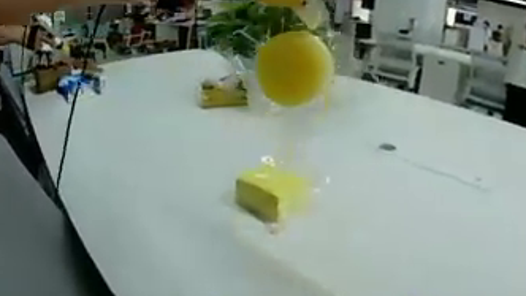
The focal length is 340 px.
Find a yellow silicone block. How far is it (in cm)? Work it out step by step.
Position in the image: (271, 192)
Edges: (237, 184), (302, 204)
Size in the image = sqrt((302 - 237)^2 + (204 - 184)^2) = 68 px
Physical size: about 9.7 cm
Depth = focal length * physical size / size in the image = 340 * 9.7 / 68 = 48.5 cm
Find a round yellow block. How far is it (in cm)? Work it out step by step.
Position in the image: (293, 60)
Edges: (257, 68), (333, 68)
Size in the image = 333 - 257 = 76 px
Physical size: about 7.6 cm
Depth = focal length * physical size / size in the image = 340 * 7.6 / 76 = 34.0 cm
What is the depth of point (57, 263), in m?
0.304
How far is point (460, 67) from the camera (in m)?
2.938
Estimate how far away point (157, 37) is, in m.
5.227
